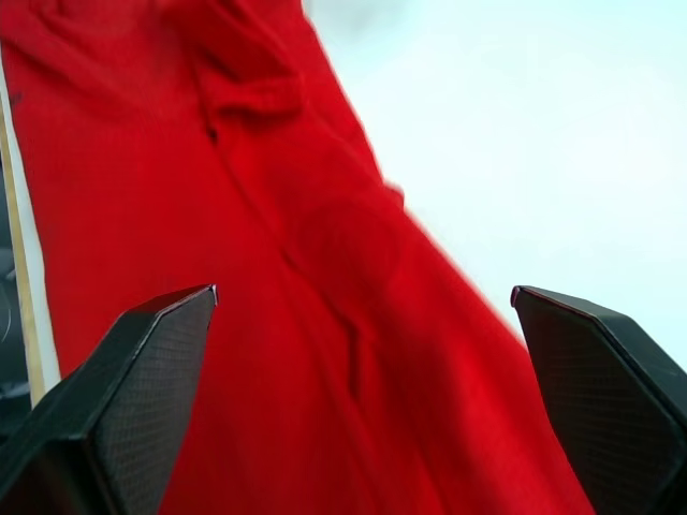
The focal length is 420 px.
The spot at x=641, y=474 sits 6.1 cm from the camera.
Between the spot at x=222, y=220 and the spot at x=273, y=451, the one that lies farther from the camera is the spot at x=222, y=220.
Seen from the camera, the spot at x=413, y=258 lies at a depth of 15.7 cm.
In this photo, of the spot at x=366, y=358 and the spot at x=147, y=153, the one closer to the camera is the spot at x=366, y=358.
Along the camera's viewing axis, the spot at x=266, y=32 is 21.3 cm out.
